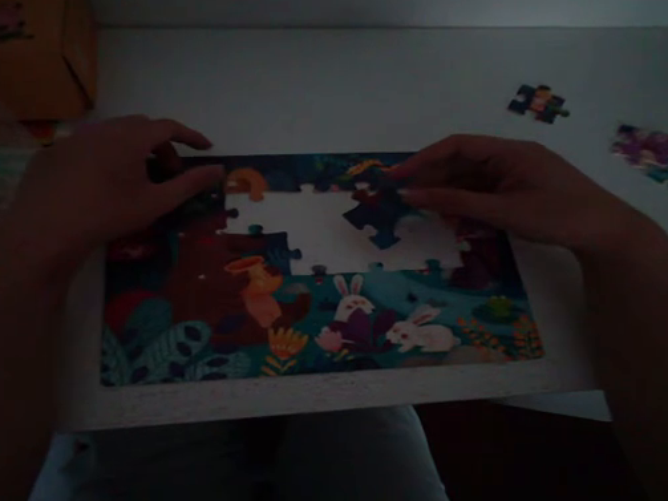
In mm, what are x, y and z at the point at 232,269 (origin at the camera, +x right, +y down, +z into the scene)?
(-75, 18, 294)

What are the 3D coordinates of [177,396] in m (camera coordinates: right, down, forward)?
(-0.104, 0.128, 0.253)

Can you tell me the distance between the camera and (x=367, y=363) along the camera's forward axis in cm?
28.4

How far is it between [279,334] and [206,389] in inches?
2.70

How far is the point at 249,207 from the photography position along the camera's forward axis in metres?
0.319

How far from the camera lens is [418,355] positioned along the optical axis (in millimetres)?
292

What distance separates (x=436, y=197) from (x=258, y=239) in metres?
0.132

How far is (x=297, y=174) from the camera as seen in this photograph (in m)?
0.341

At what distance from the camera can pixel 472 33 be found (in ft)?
1.434

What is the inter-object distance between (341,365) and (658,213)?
0.321 m

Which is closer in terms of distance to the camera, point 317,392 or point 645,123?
point 317,392

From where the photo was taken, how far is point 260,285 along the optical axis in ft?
0.961

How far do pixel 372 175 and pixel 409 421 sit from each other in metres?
0.330

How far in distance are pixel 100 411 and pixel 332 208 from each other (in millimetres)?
252

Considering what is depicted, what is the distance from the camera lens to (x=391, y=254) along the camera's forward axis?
1.052 ft

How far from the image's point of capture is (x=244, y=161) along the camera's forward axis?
0.336 meters

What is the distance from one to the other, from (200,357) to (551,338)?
0.834ft

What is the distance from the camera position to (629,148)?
0.407 meters

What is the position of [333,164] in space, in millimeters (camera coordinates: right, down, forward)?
(-2, -93, 350)
